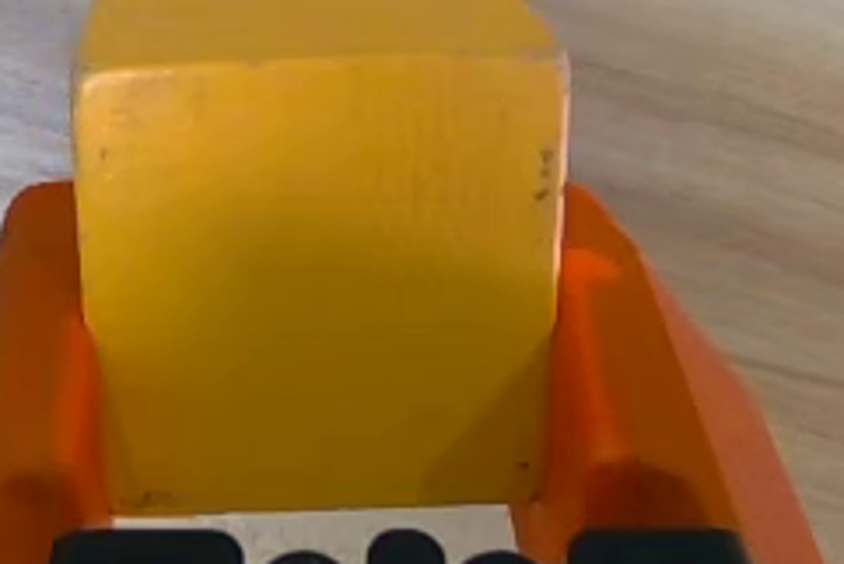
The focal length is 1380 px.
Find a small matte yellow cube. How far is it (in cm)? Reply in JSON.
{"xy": [323, 145], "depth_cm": 10.7}
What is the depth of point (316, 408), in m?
0.12
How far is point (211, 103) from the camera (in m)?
0.11
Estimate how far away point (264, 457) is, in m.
0.12
